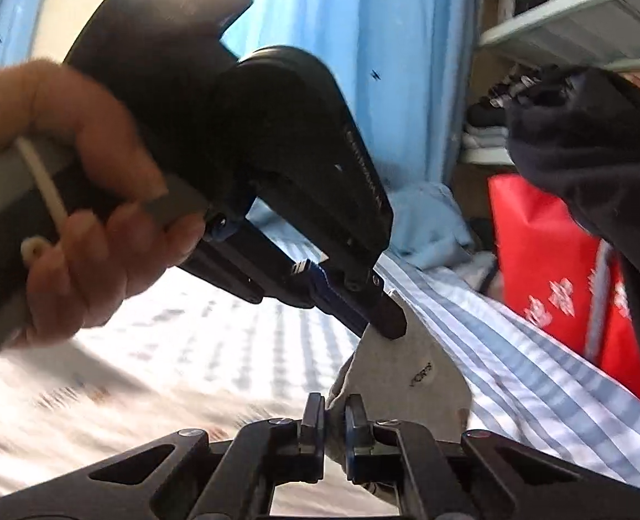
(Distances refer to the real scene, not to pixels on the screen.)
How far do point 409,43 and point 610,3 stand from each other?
0.781 meters

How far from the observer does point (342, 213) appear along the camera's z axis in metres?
0.147

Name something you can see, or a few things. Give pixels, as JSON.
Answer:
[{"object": "grey pants", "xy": [402, 367]}]

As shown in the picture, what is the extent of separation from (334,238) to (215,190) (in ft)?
0.160

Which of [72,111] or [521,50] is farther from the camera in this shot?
[521,50]

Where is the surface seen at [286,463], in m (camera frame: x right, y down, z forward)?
(-0.008, 0.046, 0.085)

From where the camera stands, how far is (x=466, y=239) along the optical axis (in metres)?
1.041

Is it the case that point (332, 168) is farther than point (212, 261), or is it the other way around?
point (212, 261)

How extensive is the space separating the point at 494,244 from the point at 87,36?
1.121 metres

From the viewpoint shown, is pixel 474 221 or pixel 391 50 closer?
pixel 474 221

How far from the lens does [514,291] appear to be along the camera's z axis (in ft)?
1.879

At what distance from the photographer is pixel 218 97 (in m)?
0.120

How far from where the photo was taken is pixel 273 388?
12.87 inches

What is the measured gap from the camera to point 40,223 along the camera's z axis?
95 millimetres

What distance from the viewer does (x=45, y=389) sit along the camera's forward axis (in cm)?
24.8

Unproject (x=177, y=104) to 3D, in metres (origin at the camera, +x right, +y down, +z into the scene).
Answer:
(-0.044, -0.049, 0.118)

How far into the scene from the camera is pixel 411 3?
133.5 cm

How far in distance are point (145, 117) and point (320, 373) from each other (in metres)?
0.301
